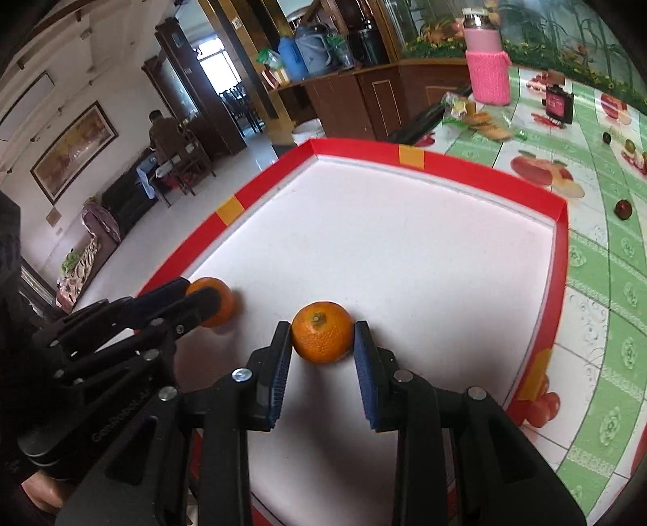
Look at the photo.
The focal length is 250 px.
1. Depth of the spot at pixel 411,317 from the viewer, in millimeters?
127 mm
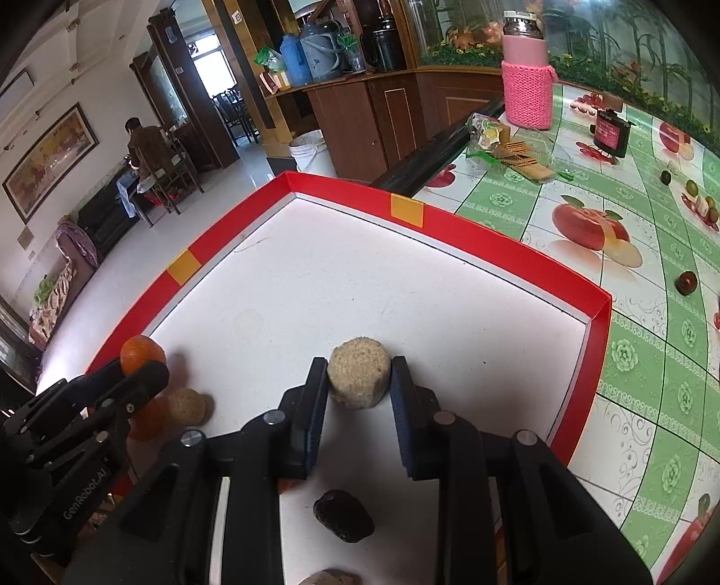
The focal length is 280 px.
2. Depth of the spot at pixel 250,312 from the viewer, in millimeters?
169 mm
